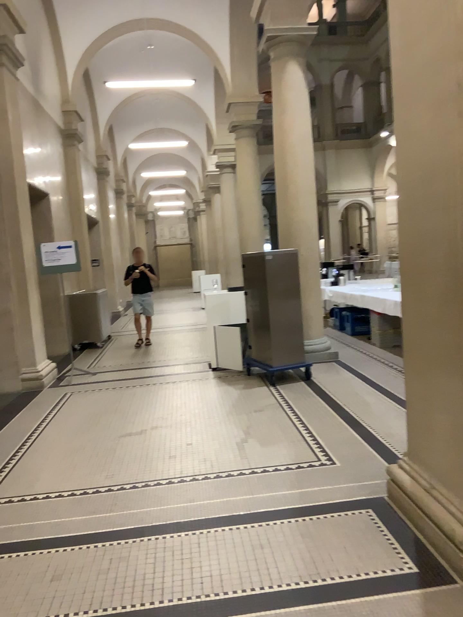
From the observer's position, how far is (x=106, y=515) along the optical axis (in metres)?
2.99

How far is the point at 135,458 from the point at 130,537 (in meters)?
1.12

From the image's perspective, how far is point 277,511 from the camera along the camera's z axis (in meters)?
2.89

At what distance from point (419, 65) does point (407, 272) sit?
0.99 metres

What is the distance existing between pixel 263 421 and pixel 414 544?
6.85 ft

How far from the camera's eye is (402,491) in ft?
8.95

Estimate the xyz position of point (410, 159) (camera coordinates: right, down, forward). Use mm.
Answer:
(874, -727, 2533)

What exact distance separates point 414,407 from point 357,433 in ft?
4.54

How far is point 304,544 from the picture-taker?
254 cm

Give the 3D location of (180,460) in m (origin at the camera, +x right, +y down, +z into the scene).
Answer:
(-0.37, 1.11, 3.72)

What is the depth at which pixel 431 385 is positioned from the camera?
2.48 m

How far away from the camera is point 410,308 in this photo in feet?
8.70

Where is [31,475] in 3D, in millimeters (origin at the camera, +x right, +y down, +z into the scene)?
(-1437, 1202, 3676)

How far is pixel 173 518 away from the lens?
2898mm

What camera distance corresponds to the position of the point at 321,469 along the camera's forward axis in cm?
338

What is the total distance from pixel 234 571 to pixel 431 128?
7.21ft

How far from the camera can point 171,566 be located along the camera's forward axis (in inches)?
95.9
